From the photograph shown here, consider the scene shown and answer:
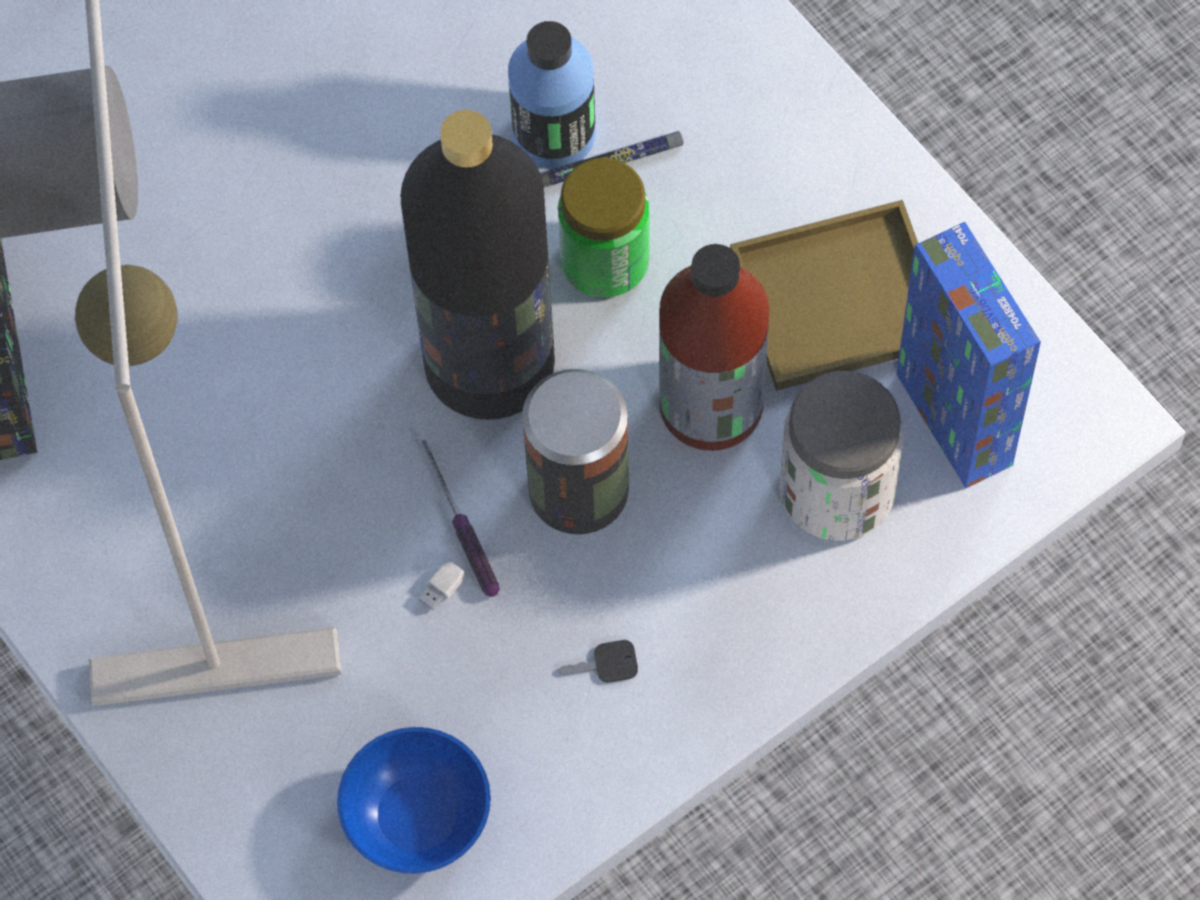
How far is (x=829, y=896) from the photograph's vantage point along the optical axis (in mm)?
3117

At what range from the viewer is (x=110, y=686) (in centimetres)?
224.4

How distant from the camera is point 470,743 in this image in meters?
2.238

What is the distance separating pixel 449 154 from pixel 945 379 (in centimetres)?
37.5

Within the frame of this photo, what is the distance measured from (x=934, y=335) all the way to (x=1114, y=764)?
41.11 inches

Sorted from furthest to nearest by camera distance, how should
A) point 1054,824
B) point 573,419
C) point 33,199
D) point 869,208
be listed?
1. point 1054,824
2. point 869,208
3. point 573,419
4. point 33,199

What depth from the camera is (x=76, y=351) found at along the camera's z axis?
235.6 centimetres

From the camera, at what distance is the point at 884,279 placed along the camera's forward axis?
236.5 cm

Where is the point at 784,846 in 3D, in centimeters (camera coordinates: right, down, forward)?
(16.5, 35.5, 313.6)

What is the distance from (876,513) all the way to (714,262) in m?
0.221

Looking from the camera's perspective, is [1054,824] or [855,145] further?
[1054,824]

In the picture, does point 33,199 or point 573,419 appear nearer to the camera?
point 33,199

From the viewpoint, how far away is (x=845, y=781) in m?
3.160

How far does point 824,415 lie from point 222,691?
1.396ft

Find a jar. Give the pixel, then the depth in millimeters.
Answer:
(841, 455), 2193 millimeters

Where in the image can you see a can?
(576, 451)

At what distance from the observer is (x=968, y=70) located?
3459 millimetres

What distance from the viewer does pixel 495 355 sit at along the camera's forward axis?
2.242 m

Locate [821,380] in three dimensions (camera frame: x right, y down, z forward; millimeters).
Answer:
(140, -44, 2214)
